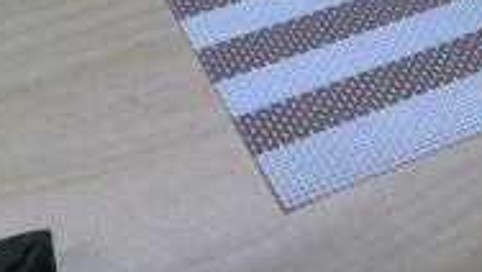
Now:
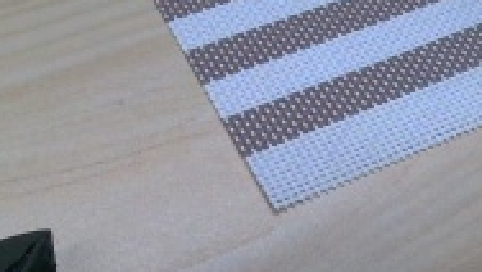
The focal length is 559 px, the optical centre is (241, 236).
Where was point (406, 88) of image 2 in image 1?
[417, 89]
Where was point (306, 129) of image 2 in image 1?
[317, 129]
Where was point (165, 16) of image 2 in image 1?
[177, 14]
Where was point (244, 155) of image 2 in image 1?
[255, 154]
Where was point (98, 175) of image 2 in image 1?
[109, 172]
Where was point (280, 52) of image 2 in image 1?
[292, 52]
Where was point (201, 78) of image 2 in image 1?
[212, 76]
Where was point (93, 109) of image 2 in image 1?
[104, 106]
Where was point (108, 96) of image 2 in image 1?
[120, 93]
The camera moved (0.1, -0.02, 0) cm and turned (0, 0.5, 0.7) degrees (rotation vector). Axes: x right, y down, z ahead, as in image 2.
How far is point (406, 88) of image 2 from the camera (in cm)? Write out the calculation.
Match in image 1: (417, 89)
Lens distortion: small
With the camera's turn undone = (417, 89) rotated by (0, -0.5, -0.7) degrees = (410, 87)
Parallax in x = 410 − 406 = 4 px, too small to triangulate
Depth ≈ 13.0 cm
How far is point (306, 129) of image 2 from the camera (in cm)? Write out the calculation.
Match in image 1: (317, 129)
Lens distortion: small
With the camera's turn undone = (317, 129) rotated by (0, -0.5, -0.7) degrees = (311, 128)
Parallax in x = 311 − 306 = 5 px, too small to triangulate
Depth ≈ 12.4 cm
